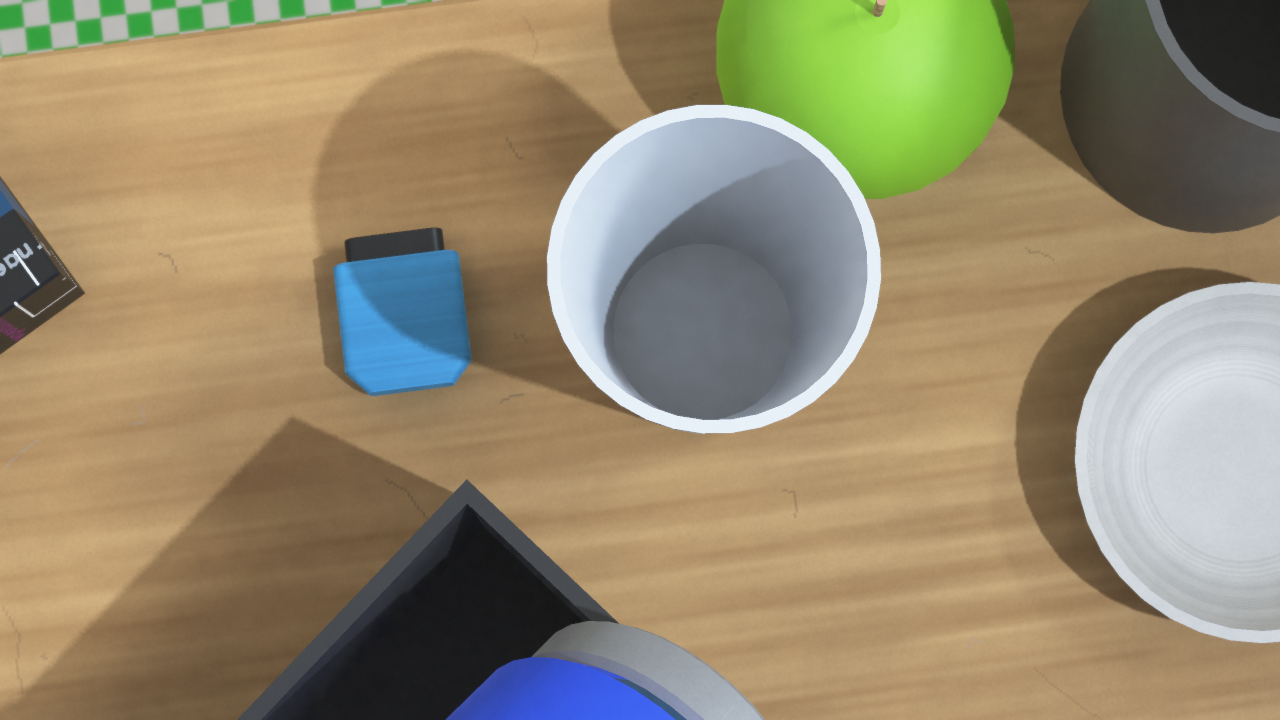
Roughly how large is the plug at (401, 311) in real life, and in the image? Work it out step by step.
Actual size ≈ 4.2 cm
Edges: (392, 233), (411, 390)
Apparent size = sqrt((411 - 392)^2 + (390 - 233)^2) = 158 px
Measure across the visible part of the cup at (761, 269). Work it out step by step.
Actual size ≈ 7.5 cm
Edges: (547, 269), (880, 269)
Apparent size = 880 - 547 = 333 px
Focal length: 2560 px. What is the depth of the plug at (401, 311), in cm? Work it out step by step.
Distance = focal length * actual size / apparent size = 2560 * 4.2 / 158 = 68.1 cm
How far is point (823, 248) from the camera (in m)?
0.617
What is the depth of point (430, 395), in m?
0.671
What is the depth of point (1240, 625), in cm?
64.3
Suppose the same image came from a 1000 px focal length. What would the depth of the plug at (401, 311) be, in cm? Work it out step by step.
Distance = focal length * actual size / apparent size = 1000 * 4.2 / 158 = 26.6 cm
